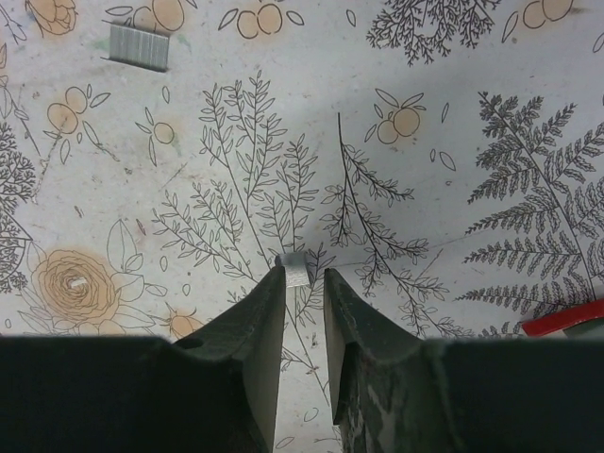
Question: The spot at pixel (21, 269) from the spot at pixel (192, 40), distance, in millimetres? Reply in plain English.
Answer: That's roughly 134 millimetres.

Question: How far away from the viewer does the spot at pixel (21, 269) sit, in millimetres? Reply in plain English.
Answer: The depth is 172 millimetres.

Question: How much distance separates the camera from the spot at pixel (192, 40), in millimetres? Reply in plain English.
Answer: The camera is 133 millimetres from the spot at pixel (192, 40).

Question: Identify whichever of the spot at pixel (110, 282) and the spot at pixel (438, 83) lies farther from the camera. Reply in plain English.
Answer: the spot at pixel (110, 282)

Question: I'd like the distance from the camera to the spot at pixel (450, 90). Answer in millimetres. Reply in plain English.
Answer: I'd estimate 132 millimetres.

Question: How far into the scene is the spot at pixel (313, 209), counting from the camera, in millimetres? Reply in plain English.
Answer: 151 millimetres from the camera.

